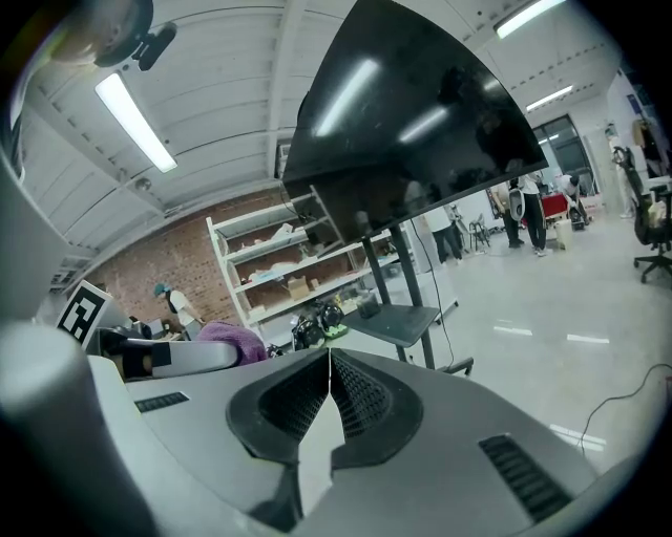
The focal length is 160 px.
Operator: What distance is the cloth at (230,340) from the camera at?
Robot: 5.3 in
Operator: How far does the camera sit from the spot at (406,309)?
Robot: 27.3 in
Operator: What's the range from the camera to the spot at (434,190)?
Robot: 13.4 in
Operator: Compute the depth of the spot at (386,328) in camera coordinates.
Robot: 24.4 in
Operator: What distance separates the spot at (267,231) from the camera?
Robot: 96.3 in
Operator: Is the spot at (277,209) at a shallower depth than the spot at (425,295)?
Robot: nope
